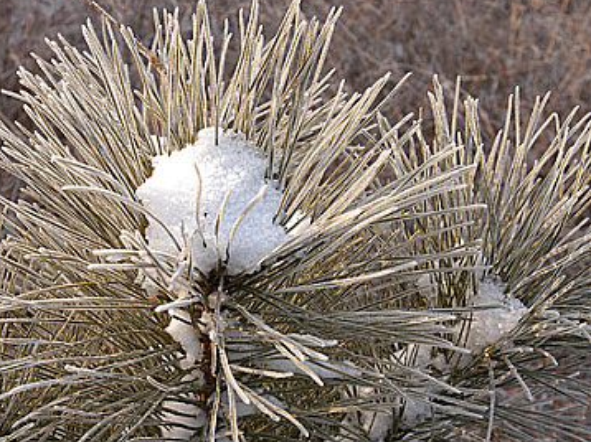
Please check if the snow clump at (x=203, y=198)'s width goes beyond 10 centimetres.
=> Nope.
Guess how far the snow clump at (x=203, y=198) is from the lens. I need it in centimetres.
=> 70.0 centimetres.
